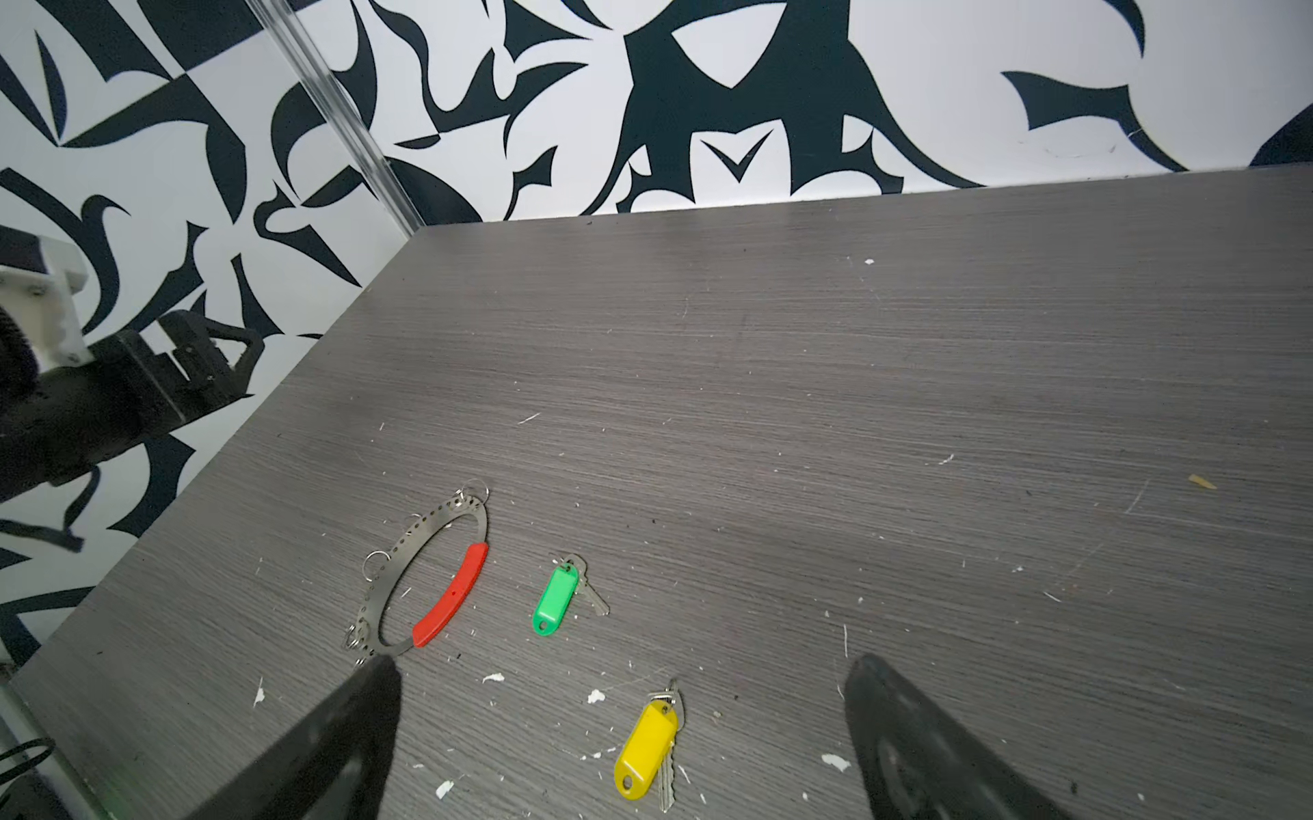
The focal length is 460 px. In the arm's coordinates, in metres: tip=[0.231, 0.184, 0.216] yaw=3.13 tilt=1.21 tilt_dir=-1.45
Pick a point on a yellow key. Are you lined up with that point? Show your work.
Yellow key: pixel (650, 741)
Going straight down, the gripper lands at: (750, 780)
Error right in the image ≈ -0.053 m
Error up in the image ≈ 0.018 m
Image right, in the arm's axes = (cos(yaw), sin(yaw)) = (cos(3.13), sin(3.13)) = (-1.000, 0.012)
Image up, in the arm's axes = (-sin(yaw), cos(yaw)) = (-0.012, -1.000)
Move = error right * image right + error up * image up = -0.053 * (-1.000, 0.012) + 0.018 * (-0.012, -1.000) = (0.053, -0.019) m
New position = tip + move = (0.231, 0.184) + (0.053, -0.019) = (0.284, 0.165) m
Distance to move = sqrt(0.053^2 + (-0.019)^2) = 0.056 m
Lined up (within 0.02 m)? 0.056 >= 0.02, so no
